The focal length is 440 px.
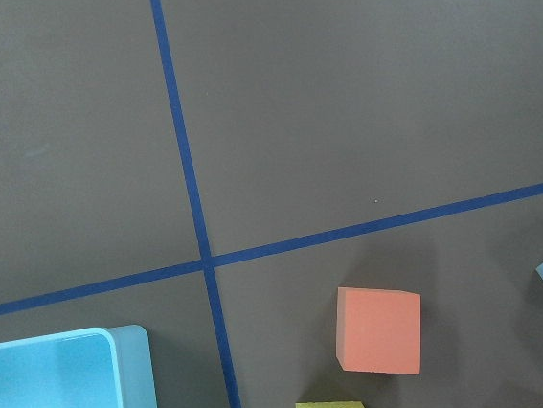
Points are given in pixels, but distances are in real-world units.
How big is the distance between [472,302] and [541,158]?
0.154 meters

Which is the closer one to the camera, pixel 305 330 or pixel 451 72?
pixel 305 330

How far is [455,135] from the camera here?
16.77 inches

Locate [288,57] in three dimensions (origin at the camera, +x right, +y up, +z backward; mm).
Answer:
(17, 144, -442)

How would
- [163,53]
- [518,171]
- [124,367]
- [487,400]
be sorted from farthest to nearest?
1. [163,53]
2. [518,171]
3. [487,400]
4. [124,367]

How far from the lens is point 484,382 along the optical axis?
394mm

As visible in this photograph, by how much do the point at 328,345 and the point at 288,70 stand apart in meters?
0.266

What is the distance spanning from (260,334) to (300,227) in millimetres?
106

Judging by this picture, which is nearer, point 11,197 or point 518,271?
point 518,271

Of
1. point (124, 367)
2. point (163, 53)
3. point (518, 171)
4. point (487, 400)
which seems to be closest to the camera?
point (124, 367)

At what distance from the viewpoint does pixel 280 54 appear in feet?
1.452

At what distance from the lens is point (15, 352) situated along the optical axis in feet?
1.348

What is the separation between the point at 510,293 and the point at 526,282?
0.018 m

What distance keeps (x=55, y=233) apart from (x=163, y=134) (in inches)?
5.45

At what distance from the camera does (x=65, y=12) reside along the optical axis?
45.6 centimetres

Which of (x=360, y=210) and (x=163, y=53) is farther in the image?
(x=163, y=53)

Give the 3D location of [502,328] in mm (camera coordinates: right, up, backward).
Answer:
(212, -114, -400)

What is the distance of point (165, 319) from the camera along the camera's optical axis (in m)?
0.412

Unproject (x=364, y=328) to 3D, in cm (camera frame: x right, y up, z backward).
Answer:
(7.3, -9.8, -34.7)

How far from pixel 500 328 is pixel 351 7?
341 millimetres

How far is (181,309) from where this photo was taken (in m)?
0.413

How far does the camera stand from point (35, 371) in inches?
16.04

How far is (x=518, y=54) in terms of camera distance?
1.425ft
